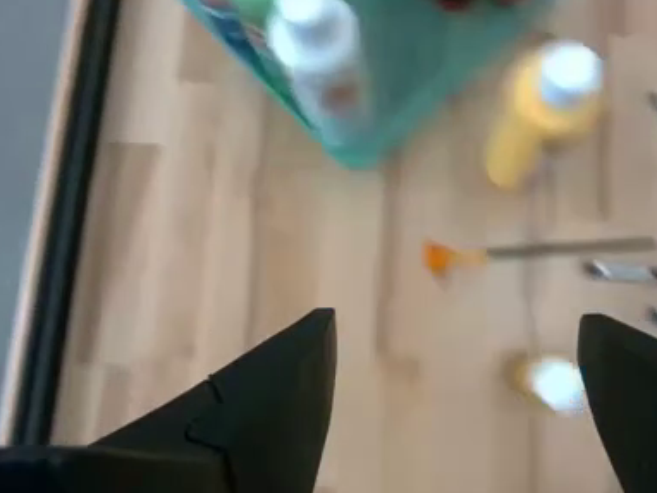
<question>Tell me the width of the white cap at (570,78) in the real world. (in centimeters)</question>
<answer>3.0 centimetres wide.</answer>
